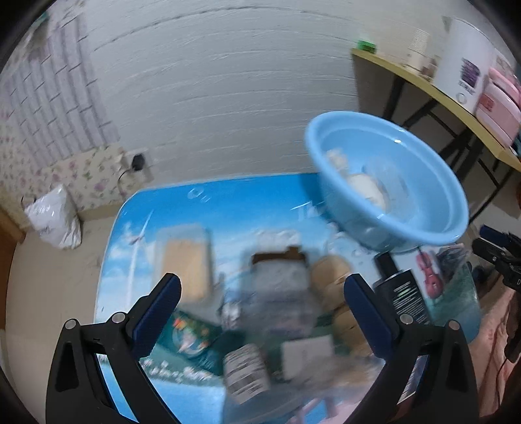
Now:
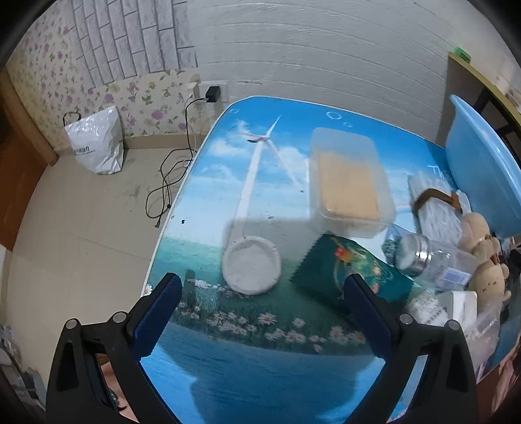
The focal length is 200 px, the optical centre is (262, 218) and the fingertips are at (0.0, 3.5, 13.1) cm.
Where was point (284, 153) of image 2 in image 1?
[151, 248]
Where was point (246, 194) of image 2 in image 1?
[129, 287]
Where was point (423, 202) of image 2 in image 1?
[255, 266]
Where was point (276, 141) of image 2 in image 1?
[148, 237]
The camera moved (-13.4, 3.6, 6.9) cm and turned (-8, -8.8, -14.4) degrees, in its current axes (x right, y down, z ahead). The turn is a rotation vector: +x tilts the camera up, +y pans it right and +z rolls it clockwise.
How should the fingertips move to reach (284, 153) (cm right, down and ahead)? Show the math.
Same point in image 1: (151, 248)
Lens distortion: too large to triangulate
Depth ≈ 18.8 cm
Right of the camera ≈ 2.2 cm
Down from the camera ≈ -6.4 cm
Offset = (right, down, depth) - fingertips = (2.2, -6.4, 18.8) - (0.0, 3.5, 13.1) = (2.2, -9.9, 5.7) cm
If I closed now, would that point be between the fingertips? no
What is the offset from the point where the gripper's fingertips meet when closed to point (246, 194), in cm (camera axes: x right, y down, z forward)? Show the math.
Same point in image 1: (129, 287)
Lens distortion: too large to triangulate
Depth ≈ 16.4 cm
Right of the camera = (x - centre x) × depth / focal length = (246 - 262) × 16.4 / 200 = -1.3 cm
Down from the camera = (y - centre y) × depth / focal length = (194 - 218) × 16.4 / 200 = -2.0 cm
Offset = (right, down, depth) - fingertips = (-1.3, -2.0, 16.4) - (0.0, 3.5, 13.1) = (-1.3, -5.5, 3.3) cm
If I closed now, would that point be between the fingertips? no
